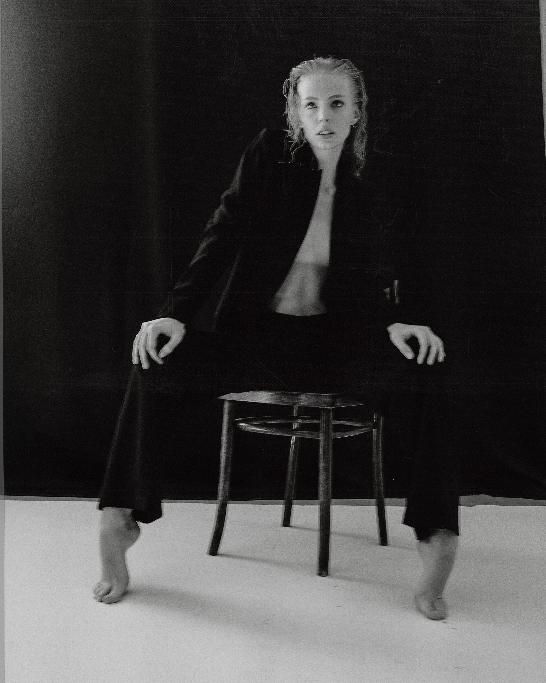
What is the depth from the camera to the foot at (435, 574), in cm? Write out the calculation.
Opposite edges: (441, 528), (426, 617)
Real size across the line of sight ~ 21.3 cm
Size in the image = sqrt((441 - 426)**2 + (617 - 528)**2) = 90 px
Focal length ~ 610 px
Distance = focal length * real size / size in the image = 610 * 21.3 / 90 = 144.4 cm
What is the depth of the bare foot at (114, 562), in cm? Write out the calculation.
Opposite edges: (121, 508), (111, 603)
Real size across the line of sight ~ 23.9 cm
Size in the image = sqrt((121 - 111)**2 + (603 - 508)**2) = 96 px
Distance = focal length * real size / size in the image = 610 * 23.9 / 96 = 151.9 cm
